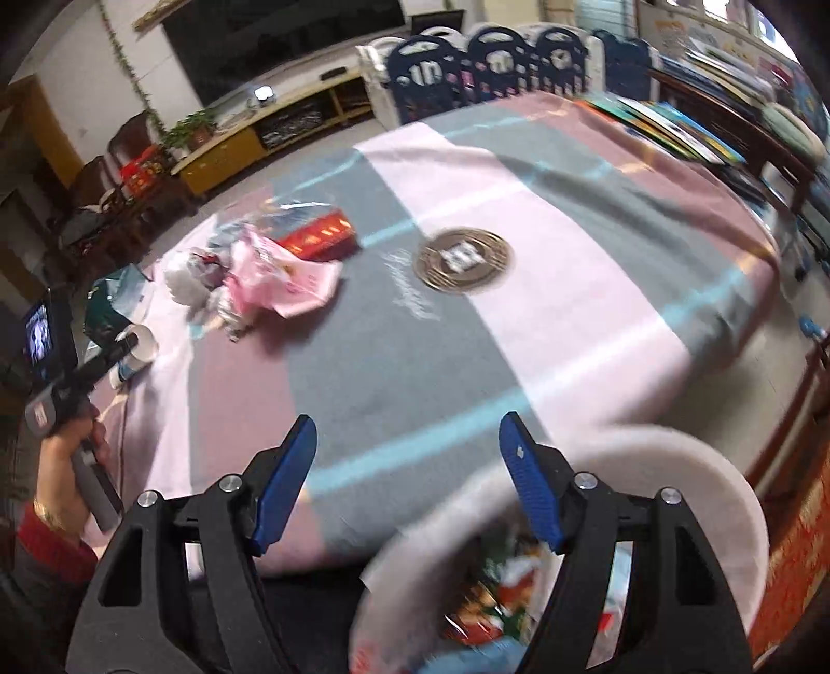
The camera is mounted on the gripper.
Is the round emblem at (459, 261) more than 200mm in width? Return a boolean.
false
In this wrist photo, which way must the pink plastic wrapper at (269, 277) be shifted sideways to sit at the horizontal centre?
right
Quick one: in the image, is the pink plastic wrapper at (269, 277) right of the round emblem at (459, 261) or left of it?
left
